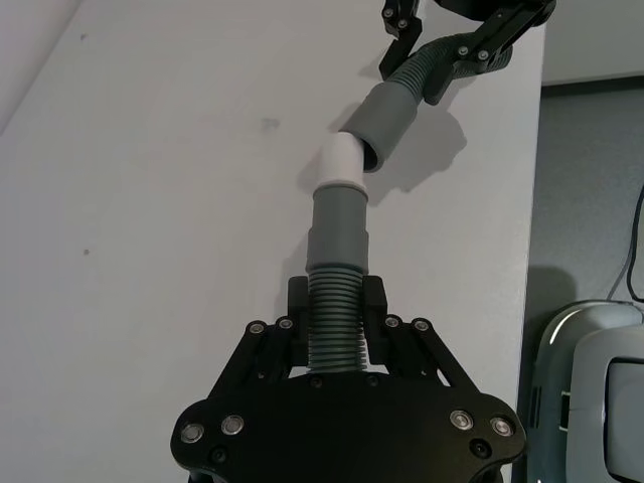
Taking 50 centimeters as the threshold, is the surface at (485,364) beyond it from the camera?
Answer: no
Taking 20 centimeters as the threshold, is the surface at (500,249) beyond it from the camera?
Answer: yes
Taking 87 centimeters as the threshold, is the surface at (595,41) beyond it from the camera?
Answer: yes
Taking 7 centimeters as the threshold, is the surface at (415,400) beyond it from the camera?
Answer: yes
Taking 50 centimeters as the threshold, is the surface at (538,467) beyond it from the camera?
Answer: yes
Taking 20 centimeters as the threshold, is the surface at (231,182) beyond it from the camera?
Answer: yes
